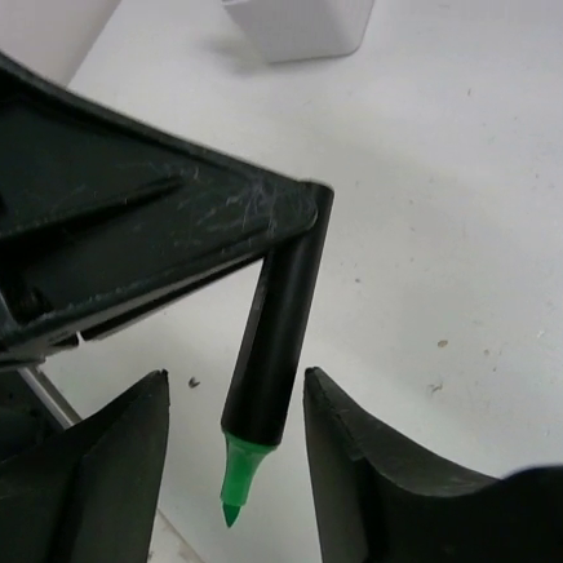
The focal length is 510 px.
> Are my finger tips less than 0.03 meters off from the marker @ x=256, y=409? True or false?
true
